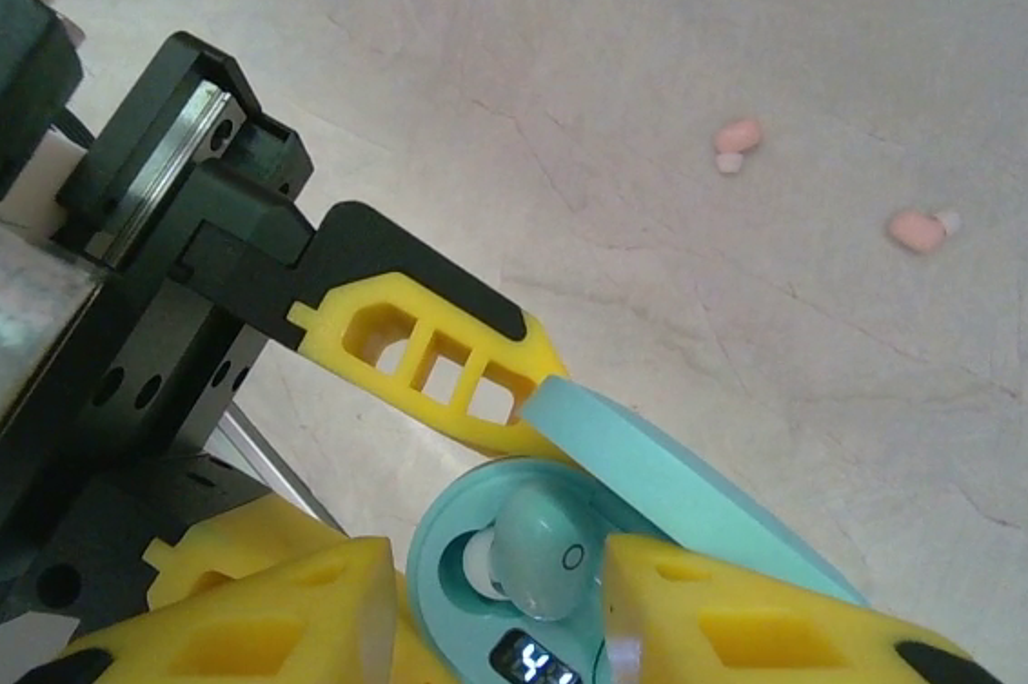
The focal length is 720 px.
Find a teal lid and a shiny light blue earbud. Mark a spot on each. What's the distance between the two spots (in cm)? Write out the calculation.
Teal lid: at (682, 494), depth ~ 8.6 cm
Shiny light blue earbud: at (549, 537), depth ~ 10.9 cm
Gap in the image plane ~ 1.9 cm
Depth gap = 10.9 - 8.6 = 2.3 cm
Straight-line distance = sqrt(gap in the image plane**2 + depth gap**2) = sqrt(1.9**2 + 2.3**2) = 3.0 cm
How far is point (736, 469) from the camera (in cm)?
33.6
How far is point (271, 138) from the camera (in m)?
0.135
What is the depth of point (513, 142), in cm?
38.0
